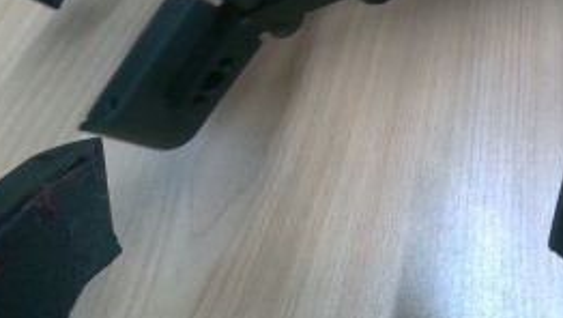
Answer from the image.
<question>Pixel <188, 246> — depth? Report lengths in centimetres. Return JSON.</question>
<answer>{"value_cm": 14.5}</answer>
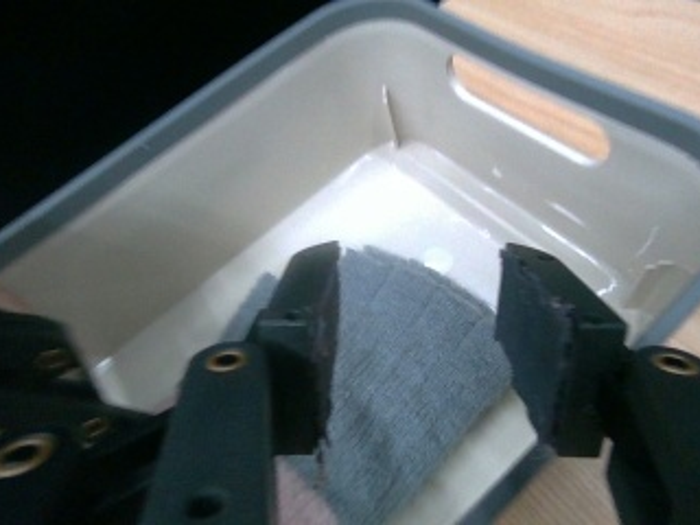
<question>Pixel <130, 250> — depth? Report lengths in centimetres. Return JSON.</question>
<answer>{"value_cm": 22.8}</answer>
